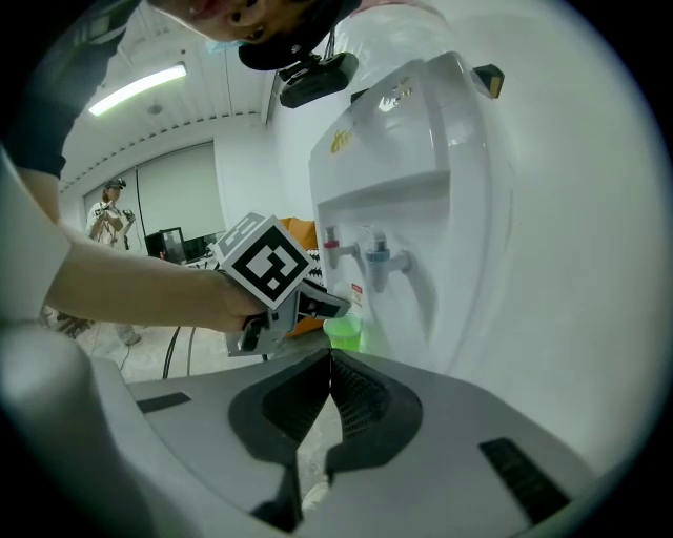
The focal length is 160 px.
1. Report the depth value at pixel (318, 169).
241 mm
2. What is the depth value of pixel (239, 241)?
124 mm
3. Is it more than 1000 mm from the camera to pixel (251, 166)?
yep
